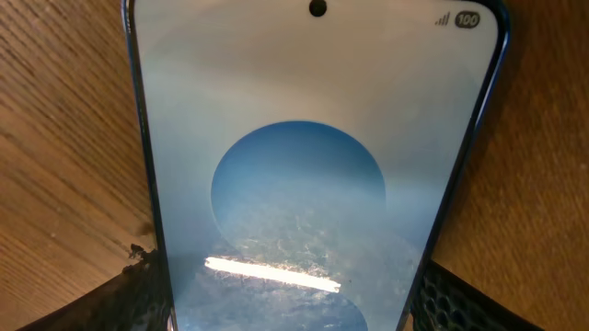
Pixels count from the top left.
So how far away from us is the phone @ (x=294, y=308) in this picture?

9.3cm.

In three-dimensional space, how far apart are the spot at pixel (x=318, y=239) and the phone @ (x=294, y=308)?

2.9cm.

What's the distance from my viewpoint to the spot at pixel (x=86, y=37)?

6.8cm.

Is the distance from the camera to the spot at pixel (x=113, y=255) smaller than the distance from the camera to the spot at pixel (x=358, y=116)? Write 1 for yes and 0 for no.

0

